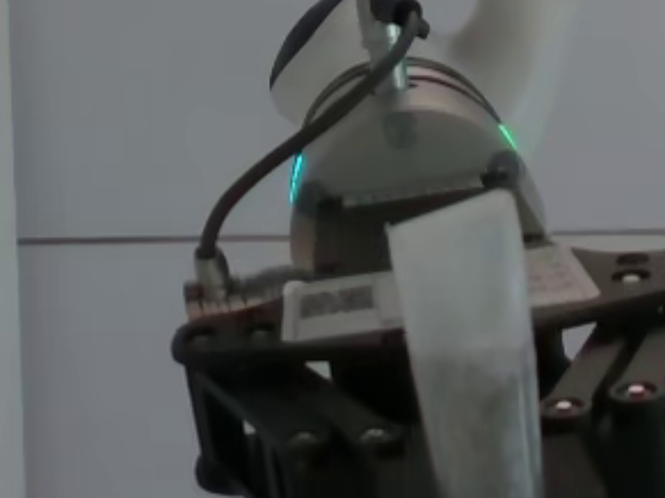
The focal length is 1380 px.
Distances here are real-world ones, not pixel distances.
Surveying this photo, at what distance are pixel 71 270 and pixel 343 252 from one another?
438mm

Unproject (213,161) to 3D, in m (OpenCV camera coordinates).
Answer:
(-0.068, -0.051, 0.795)

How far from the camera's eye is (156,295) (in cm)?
81.2

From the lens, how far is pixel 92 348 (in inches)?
32.15

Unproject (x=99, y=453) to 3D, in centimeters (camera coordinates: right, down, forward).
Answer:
(-13.9, 12.2, 83.1)

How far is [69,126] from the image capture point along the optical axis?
0.783 metres

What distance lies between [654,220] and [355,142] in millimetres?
453

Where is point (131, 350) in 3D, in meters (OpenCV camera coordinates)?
(-0.119, 0.060, 0.818)

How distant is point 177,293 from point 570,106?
251 millimetres

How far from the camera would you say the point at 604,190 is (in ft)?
2.645

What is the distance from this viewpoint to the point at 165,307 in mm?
814

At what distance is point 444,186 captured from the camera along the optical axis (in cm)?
39.6

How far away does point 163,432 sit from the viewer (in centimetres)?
83.0

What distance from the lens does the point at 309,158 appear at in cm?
40.1

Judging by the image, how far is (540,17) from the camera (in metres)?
0.442

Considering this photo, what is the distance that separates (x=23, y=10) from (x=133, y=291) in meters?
0.176

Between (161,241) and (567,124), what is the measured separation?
0.798ft
